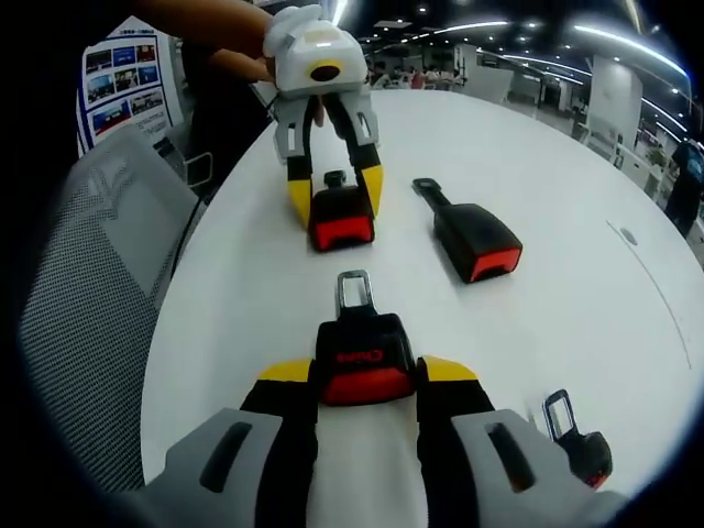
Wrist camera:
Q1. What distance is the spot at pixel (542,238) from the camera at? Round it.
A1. ~0.19 m

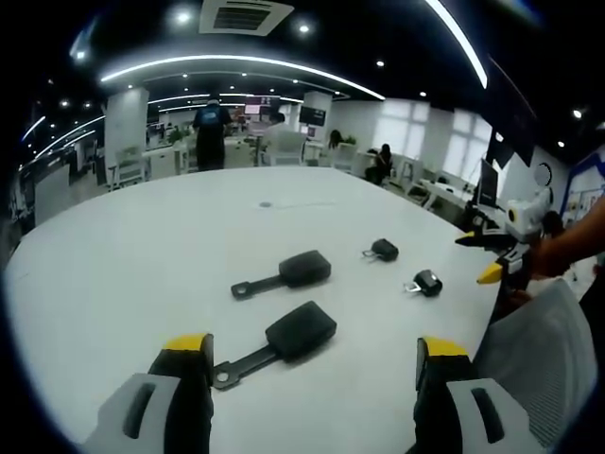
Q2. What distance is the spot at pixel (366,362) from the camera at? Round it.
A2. ~0.21 m

